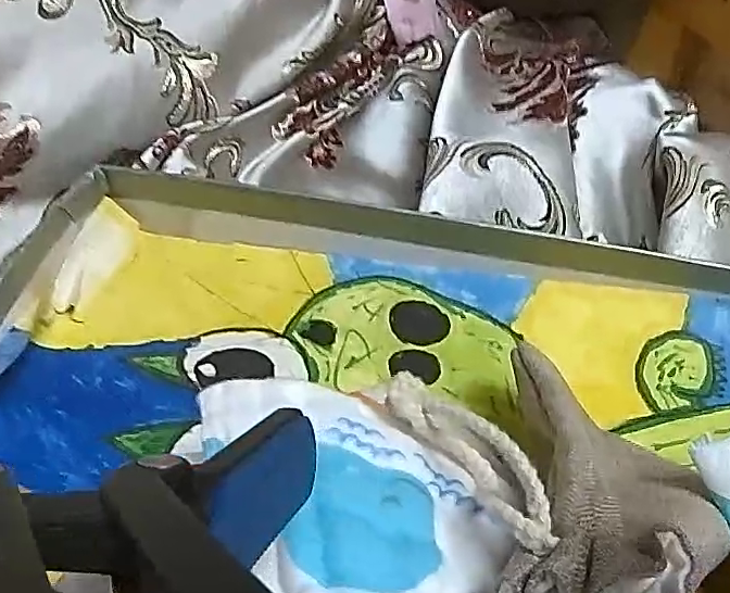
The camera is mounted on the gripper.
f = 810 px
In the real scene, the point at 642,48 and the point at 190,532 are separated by 58.0cm, point to point.
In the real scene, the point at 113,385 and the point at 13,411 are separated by 4.2cm, point to point.
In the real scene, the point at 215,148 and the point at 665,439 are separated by 28.2cm, point to point.
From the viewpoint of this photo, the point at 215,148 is 44.3cm away.
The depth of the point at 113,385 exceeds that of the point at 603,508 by 12.2cm.
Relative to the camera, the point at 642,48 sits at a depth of 57.7cm.
